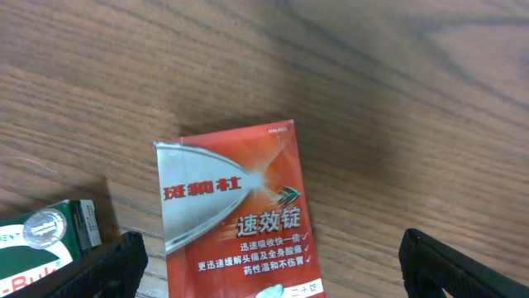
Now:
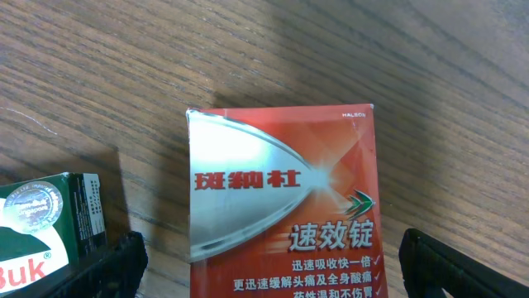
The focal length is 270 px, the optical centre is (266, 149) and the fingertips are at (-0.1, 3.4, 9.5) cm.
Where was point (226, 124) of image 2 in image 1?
[183, 149]
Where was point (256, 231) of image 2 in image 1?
[211, 225]
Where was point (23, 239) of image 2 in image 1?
[39, 253]
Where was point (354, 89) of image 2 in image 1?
[291, 108]
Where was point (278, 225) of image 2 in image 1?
[227, 219]
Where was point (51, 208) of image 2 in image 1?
[58, 227]
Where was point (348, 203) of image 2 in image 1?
[278, 196]
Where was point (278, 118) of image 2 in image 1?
[221, 140]
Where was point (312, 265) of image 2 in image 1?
[256, 245]
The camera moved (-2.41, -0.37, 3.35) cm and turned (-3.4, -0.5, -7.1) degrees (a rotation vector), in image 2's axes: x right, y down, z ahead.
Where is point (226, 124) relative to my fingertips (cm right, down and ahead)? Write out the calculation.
Match in image 1: (183, 149)
Lens distortion: small
With the camera's turn undone = (183, 149) rotated by (3.4, 0.5, 7.1) degrees = (187, 123)
Disparity in x = 187 − 226 = -39 px
Pixels from centre = 187 − 266 = -79 px
Depth = (focal length × move right − pixels from centre × move ahead) ÷ disparity = (270 × (-2.41) − (-79) × 3.35) ÷ (-39) = (-650.7 − (-264.65)) ÷ (-39) = -386.05 ÷ (-39) = 9.9 cm
Right of the camera = (x − centre x) × depth ÷ focal length = (226 − 266) × 9.9 ÷ 270 = -1.5 cm
Down from the camera = (y − centre y) × depth ÷ focal length = (124 − 149) × 9.9 ÷ 270 = -0.9 cm
Offset = (right, down, depth) − fingertips = (-1.5, -0.9, 9.9) − (-0.1, 3.4, 9.5) = (-1.4, -4.3, 0.4) cm
Between the fingers? no
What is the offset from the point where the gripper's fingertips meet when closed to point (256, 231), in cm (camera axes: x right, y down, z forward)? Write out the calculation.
Match in image 1: (211, 225)
Lens distortion: small
With the camera's turn undone = (211, 225) rotated by (3.4, 0.5, 7.1) degrees = (206, 201)
Disparity in x = 206 − 256 = -50 px
Pixels from centre = 206 − 266 = -60 px
Depth = (focal length × move right − pixels from centre × move ahead) ÷ disparity = (270 × (-2.41) − (-60) × 3.35) ÷ (-50) = (-650.7 − (-201)) ÷ (-50) = -449.7 ÷ (-50) = 9.0 cm
Right of the camera = (x − centre x) × depth ÷ focal length = (256 − 266) × 9.0 ÷ 270 = -0.3 cm
Down from the camera = (y − centre y) × depth ÷ focal length = (231 − 149) × 9.0 ÷ 270 = 2.7 cm
Offset = (right, down, depth) − fingertips = (-0.3, 2.7, 9.0) − (-0.1, 3.4, 9.5) = (-0.2, -0.7, -0.5) cm
Between the fingers? yes
